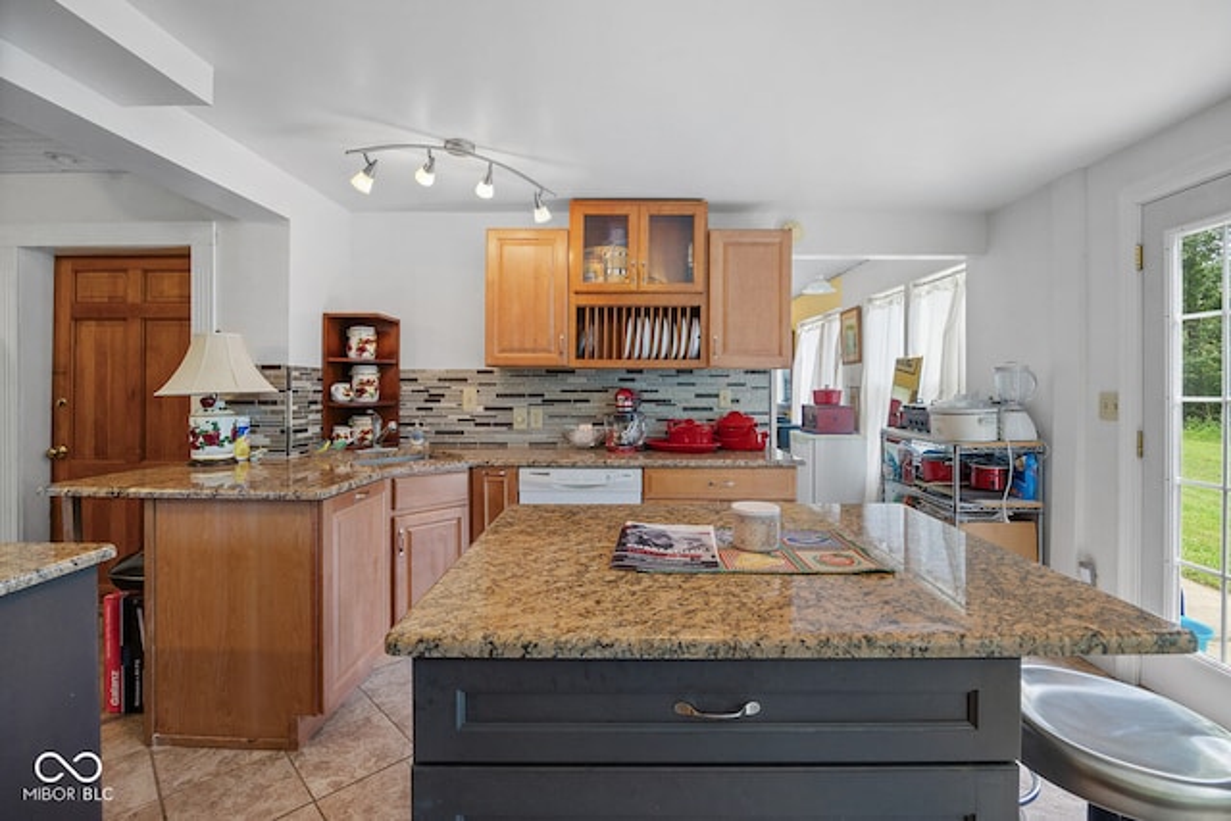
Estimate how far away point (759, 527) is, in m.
1.155
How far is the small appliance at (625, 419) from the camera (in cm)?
329.7
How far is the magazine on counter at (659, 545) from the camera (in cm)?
117.0
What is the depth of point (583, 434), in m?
3.271
